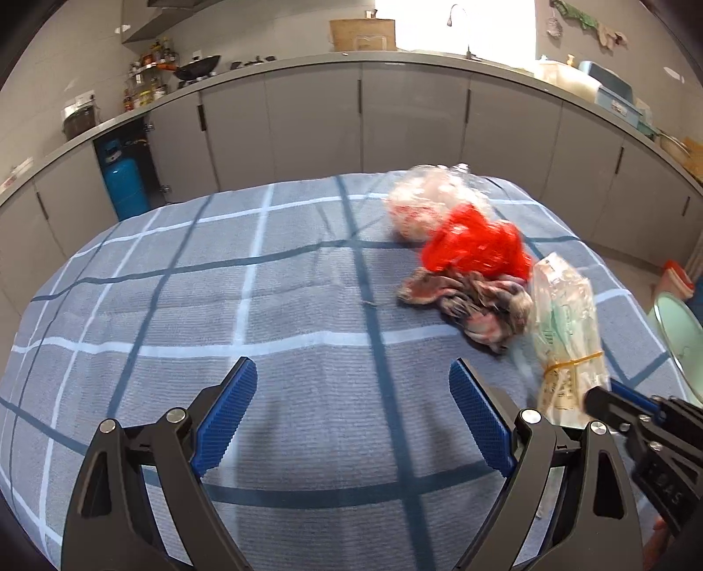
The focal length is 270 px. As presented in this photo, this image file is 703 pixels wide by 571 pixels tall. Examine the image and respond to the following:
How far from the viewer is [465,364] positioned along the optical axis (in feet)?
0.332

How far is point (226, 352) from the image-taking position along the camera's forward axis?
0.588 feet

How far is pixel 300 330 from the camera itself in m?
0.191

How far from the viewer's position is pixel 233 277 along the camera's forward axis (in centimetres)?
23.7

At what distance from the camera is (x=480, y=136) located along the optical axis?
2.896ft

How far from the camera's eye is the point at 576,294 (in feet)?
0.404

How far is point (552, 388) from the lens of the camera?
0.120m

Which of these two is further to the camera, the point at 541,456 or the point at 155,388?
the point at 155,388

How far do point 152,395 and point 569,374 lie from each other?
0.275 metres

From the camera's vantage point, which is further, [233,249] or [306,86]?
[306,86]

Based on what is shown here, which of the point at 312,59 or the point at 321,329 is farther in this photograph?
the point at 312,59

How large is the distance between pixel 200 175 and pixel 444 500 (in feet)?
5.401

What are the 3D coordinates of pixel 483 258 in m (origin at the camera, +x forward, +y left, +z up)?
(0.183, -0.097, 0.022)

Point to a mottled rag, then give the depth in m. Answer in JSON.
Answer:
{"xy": [466, 299], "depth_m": 0.187}

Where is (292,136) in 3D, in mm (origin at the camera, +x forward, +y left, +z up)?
(1056, 265, 677)

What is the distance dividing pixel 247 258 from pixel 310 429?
18.1 cm

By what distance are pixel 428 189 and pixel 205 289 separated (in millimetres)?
232

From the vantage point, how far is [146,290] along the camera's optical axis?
22.7 cm
